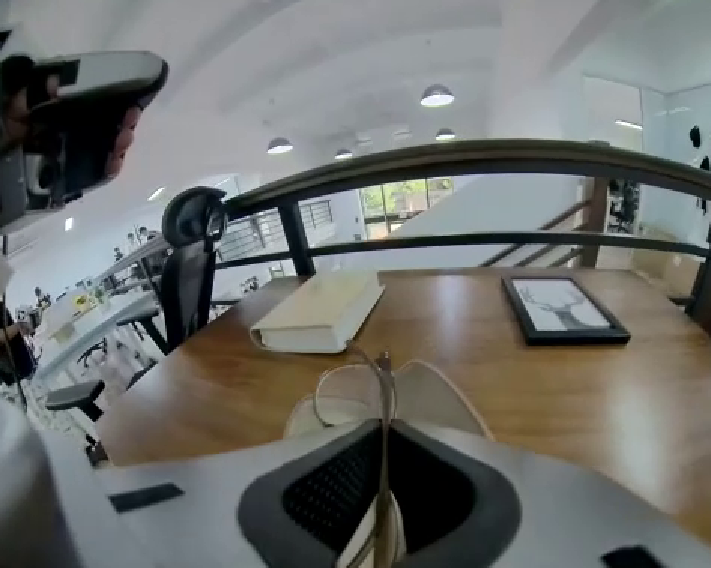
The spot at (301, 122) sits 189.8in from the camera.
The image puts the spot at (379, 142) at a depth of 211.1in.
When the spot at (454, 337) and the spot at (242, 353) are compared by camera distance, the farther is the spot at (242, 353).
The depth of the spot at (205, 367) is 13.1in.
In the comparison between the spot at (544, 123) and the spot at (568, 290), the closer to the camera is the spot at (568, 290).
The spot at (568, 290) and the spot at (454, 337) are 9.5in apart.
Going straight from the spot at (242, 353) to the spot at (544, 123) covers 144.9in.
